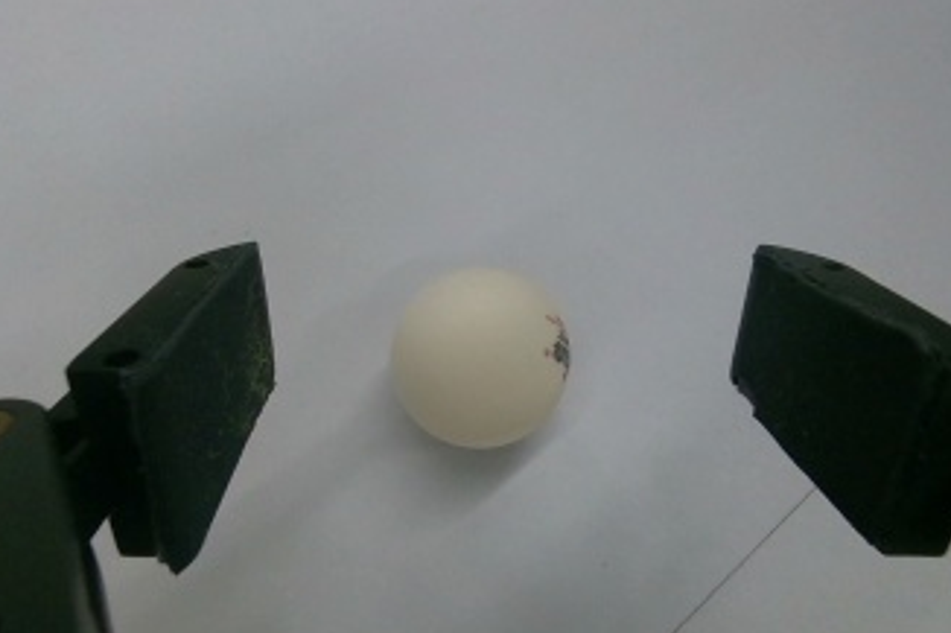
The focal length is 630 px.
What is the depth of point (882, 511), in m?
0.08
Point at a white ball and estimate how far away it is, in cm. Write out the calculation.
Pixel: (482, 357)
Edge pixels: (481, 269), (481, 447)
Apparent size = 447 - 269 = 178 px
True size ≈ 3.7 cm
Distance = focal length · true size / apparent size = 630 · 3.7 / 178 = 13.1 cm
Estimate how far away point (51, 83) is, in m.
0.17
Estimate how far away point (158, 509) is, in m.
0.07
